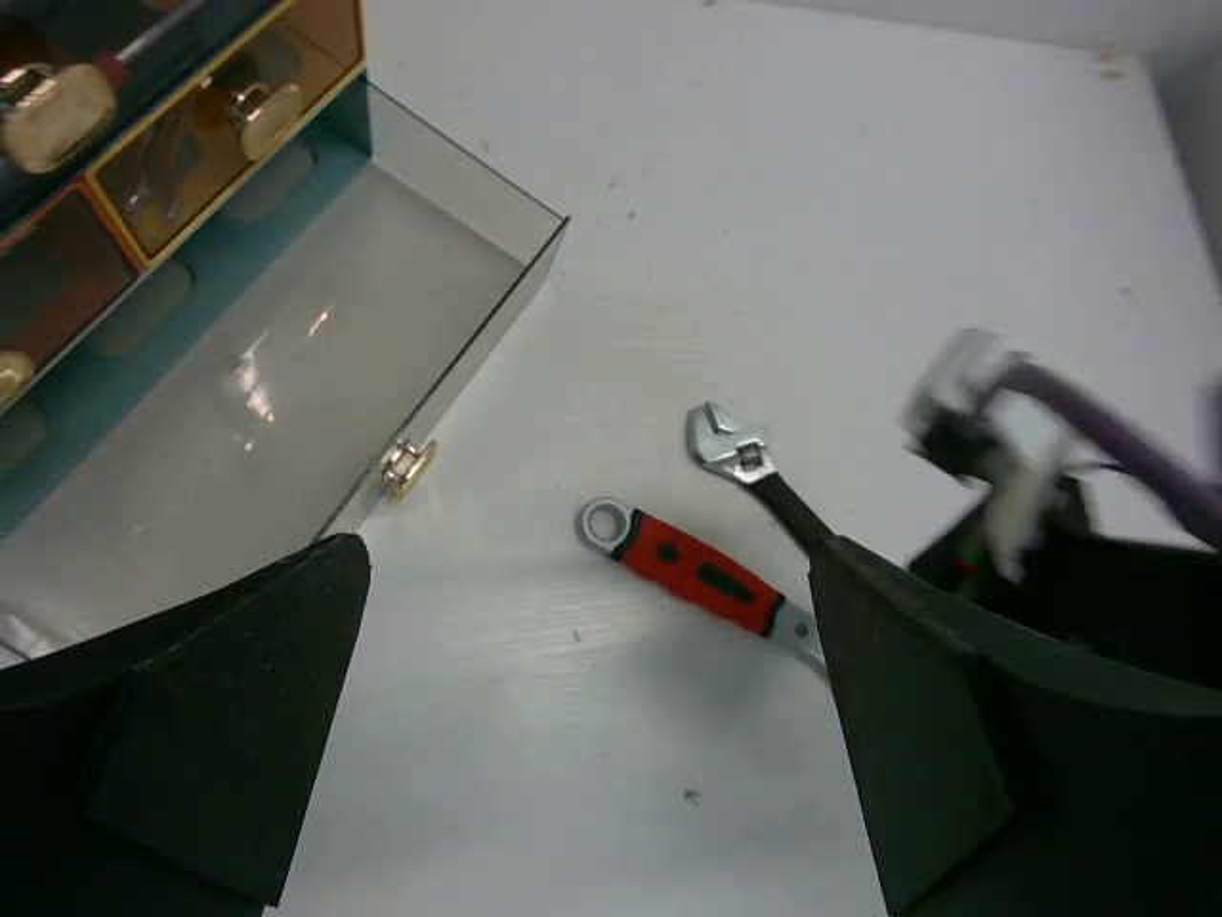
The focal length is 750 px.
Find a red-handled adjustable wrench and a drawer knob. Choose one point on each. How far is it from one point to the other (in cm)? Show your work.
Red-handled adjustable wrench: at (663, 554), depth ≈ 44.4 cm
Drawer knob: at (405, 463), depth ≈ 42.0 cm
Gap in the image plane ≈ 15.6 cm
Depth gap = 44.4 - 42.0 = 2.4 cm
Total distance = √(gap in the image plane² + depth gap²) = √(15.6² + 2.4²) = 15.8 cm
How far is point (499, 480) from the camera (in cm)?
44.5
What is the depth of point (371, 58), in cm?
51.1
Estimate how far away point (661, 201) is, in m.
0.534
